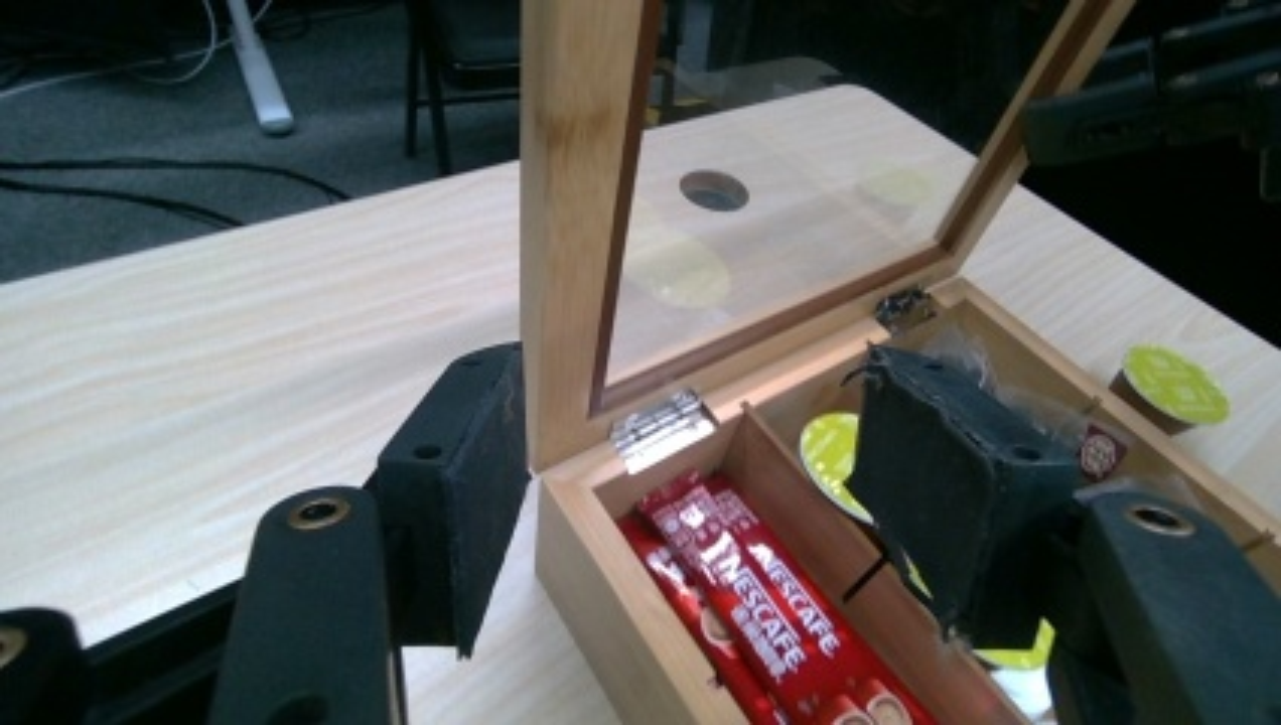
estimated width of the metal hinge @ (657, 430) (cm)	1.8
depth to the metal hinge @ (657, 430) (cm)	23.0
